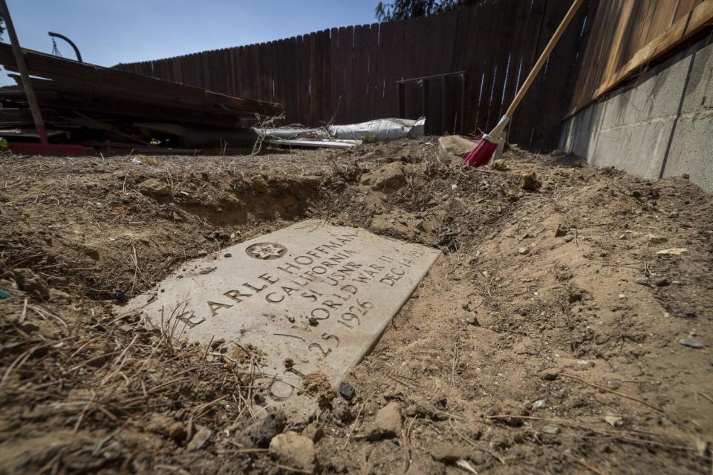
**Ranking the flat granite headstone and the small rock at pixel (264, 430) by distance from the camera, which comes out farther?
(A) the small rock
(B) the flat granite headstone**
B

